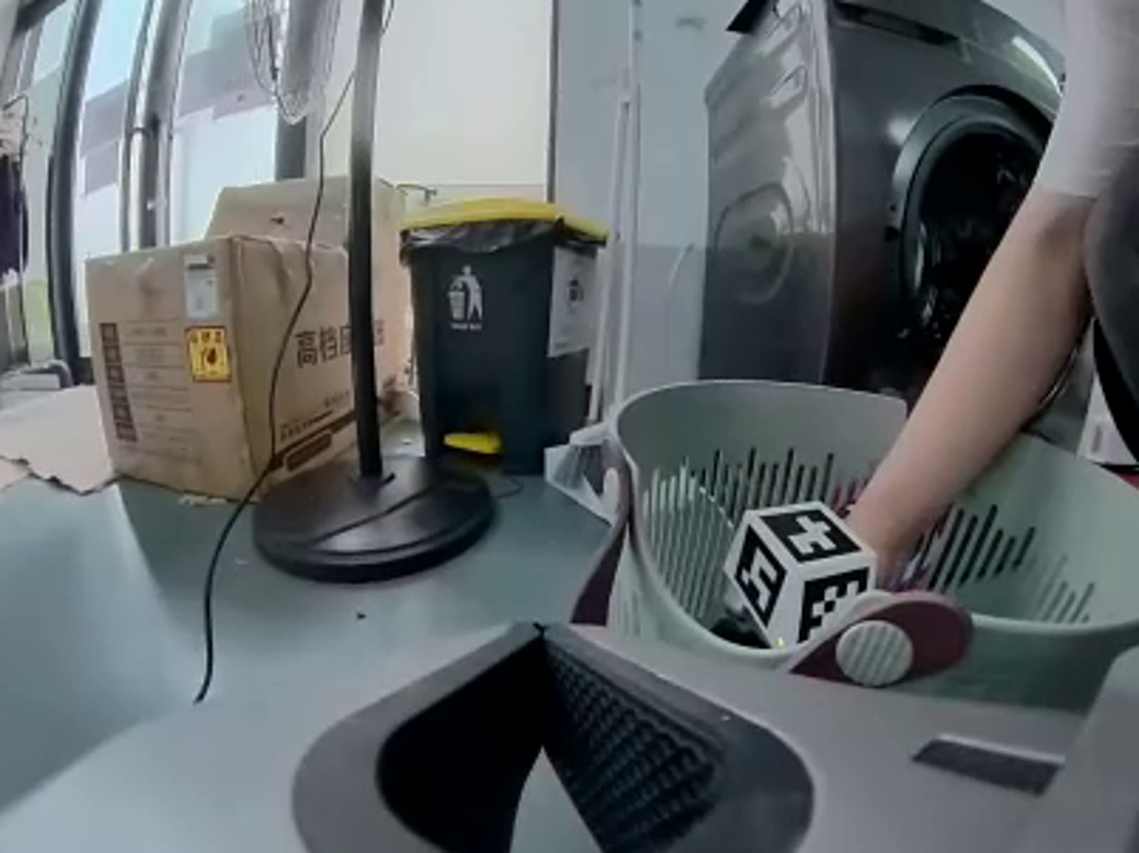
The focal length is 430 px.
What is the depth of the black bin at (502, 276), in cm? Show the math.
Actual size ≈ 50.6 cm
Edge pixels: (483, 452), (507, 201)
Apparent size = √((507 − 483)² + (452 − 201)²) = 252 px
Distance = focal length × actual size / apparent size = 430 × 50.6 / 252 = 86.3 cm
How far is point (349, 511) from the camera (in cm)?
62.2
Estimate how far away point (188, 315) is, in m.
0.594
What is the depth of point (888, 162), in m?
0.365
